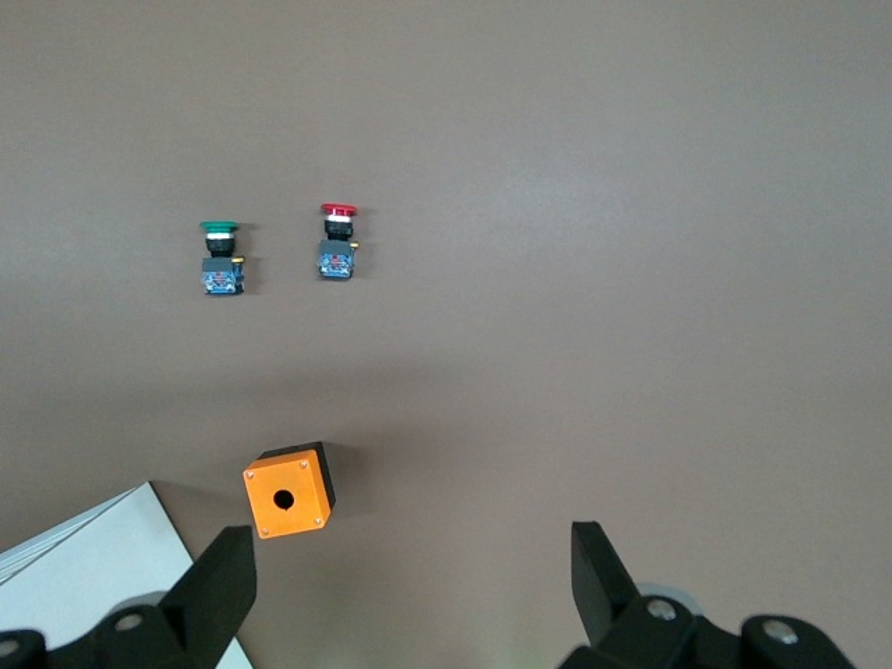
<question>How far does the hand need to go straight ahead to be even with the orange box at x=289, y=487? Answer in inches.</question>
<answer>15.3 in</answer>
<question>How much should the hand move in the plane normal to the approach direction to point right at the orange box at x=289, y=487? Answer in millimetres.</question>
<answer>154 mm to the left and 144 mm down</answer>
